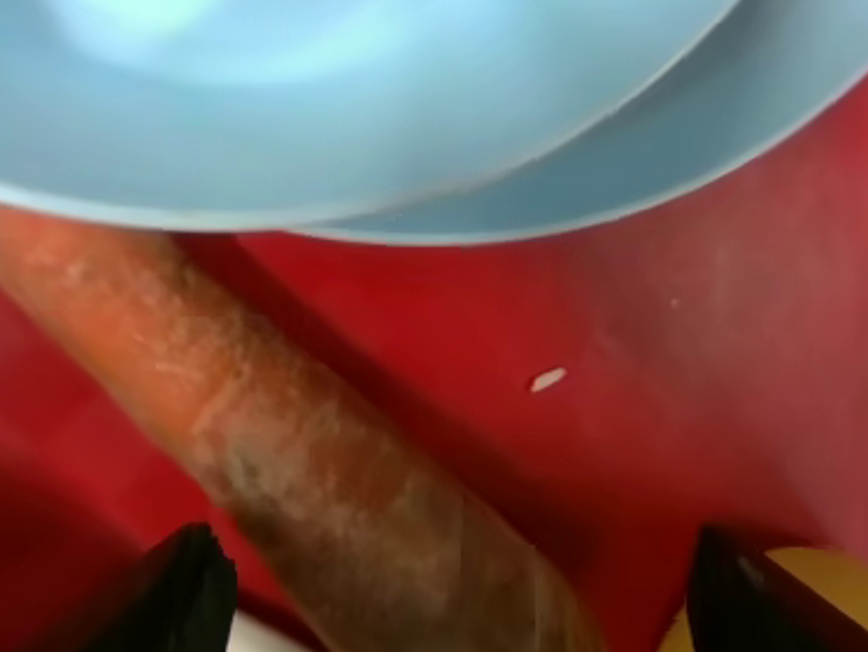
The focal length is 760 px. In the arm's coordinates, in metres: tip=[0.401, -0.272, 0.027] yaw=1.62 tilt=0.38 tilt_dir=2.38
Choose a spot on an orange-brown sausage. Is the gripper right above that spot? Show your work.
Orange-brown sausage: pixel (392, 539)
Spot straight below the gripper: (441, 538)
Offset right in the picture ≈ -0.007 m
Offset up in the picture ≈ 0.000 m
Picture right, in the arm's axes = (cos(yaw), sin(yaw)) = (cos(1.62), sin(1.62)) = (-0.049, 0.999)
Picture up, in the arm's axes = (-sin(yaw), cos(yaw)) = (-0.999, -0.049)
Move = offset right × picture right + offset up × picture up = -0.007 × (-0.049, 0.999) + 0.000 × (-0.999, -0.049) = (0.000, -0.007) m
Goal = tip + move = (0.401, -0.272) + (0.000, -0.007) = (0.401, -0.279) m
Distance to move = √(0.000² + (-0.007)²) = 0.007 m
Lined up (within 0.02 m)? 0.007 < 0.02, so yes
